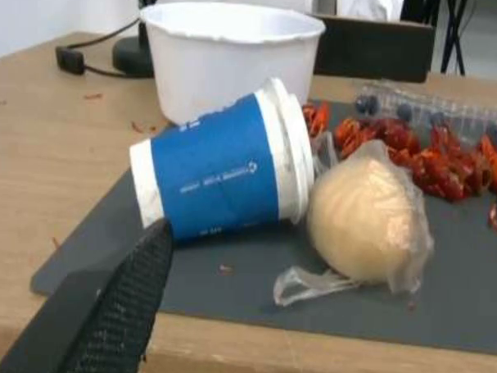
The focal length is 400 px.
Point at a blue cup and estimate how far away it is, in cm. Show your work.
Position in the image: (222, 161)
Endpoints: (134, 186), (310, 144)
Size in the image = √((310 - 134)² + (186 - 144)²) = 181 px
True size ≈ 12.5 cm
Depth = focal length · true size / size in the image = 400 · 12.5 / 181 = 27.6 cm
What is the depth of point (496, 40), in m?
2.655
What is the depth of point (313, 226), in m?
0.291
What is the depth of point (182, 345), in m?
0.230
